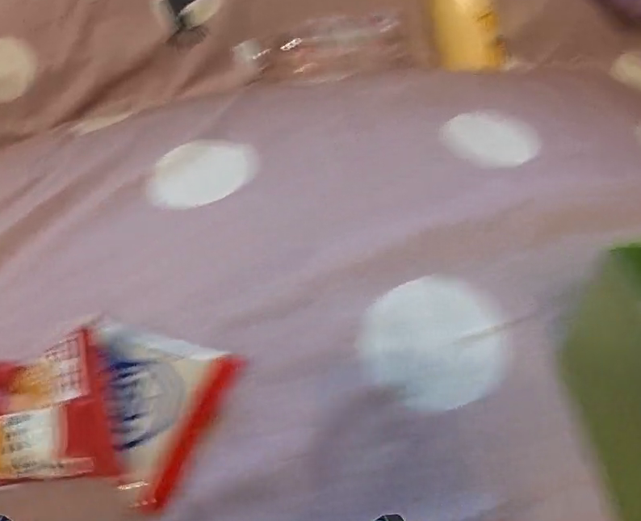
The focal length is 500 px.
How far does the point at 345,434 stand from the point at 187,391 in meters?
0.067

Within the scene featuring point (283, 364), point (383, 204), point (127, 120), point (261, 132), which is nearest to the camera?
point (283, 364)

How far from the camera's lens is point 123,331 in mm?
227

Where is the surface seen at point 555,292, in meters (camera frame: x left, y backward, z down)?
(-0.125, -0.242, 0.009)

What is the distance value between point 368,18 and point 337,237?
0.290 metres

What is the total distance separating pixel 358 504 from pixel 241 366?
0.081 metres

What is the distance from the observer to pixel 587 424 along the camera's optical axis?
18.2cm

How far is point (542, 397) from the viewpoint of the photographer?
199 mm

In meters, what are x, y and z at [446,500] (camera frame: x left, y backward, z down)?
(-0.051, -0.168, 0.085)

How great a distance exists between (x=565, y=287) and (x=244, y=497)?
0.193 metres

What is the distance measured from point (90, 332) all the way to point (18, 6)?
41.3 cm

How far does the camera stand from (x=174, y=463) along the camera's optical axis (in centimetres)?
17.7

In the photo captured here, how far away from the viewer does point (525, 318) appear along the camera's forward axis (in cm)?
23.0

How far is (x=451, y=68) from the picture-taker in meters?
0.450

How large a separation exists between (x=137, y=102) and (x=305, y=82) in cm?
16.8

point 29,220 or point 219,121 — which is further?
point 219,121

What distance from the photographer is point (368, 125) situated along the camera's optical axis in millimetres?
362

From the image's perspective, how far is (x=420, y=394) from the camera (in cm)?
20.2

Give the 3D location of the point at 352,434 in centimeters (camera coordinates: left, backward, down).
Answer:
(-1.4, -19.0, 6.8)

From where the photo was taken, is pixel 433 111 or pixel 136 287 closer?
pixel 136 287

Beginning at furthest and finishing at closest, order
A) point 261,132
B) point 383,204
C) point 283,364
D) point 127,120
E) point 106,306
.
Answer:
point 127,120, point 261,132, point 383,204, point 106,306, point 283,364

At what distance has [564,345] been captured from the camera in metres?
0.214

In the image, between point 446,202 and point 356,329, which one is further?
point 446,202
